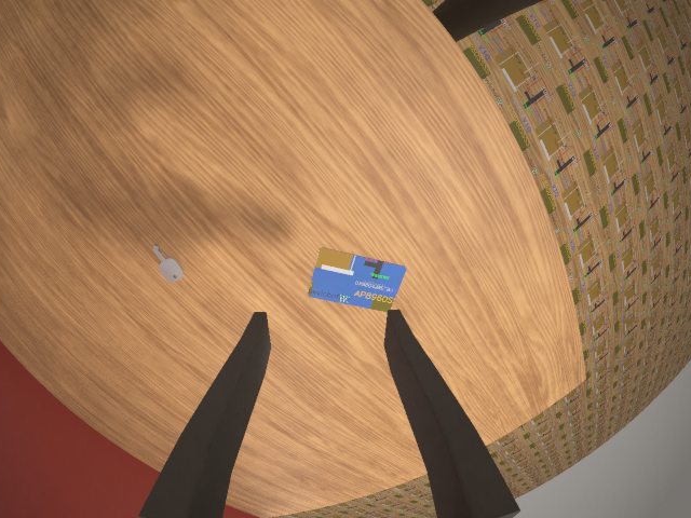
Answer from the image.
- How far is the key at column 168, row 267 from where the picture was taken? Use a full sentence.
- The z-distance from the camera to the key at column 168, row 267 is 27 centimeters.
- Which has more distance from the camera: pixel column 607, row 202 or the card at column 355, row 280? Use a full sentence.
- Comparing pixel column 607, row 202 and the card at column 355, row 280, the more distant object is pixel column 607, row 202.
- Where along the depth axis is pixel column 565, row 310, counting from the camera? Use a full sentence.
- Judging by eye, pixel column 565, row 310 is 34 centimeters from the camera.
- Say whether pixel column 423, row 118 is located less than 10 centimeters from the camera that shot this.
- No.
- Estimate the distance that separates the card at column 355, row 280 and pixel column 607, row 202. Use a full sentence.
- Measured in 3D, the distance from the card at column 355, row 280 to pixel column 607, row 202 is 147 centimeters.
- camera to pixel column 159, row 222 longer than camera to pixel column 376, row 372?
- No.
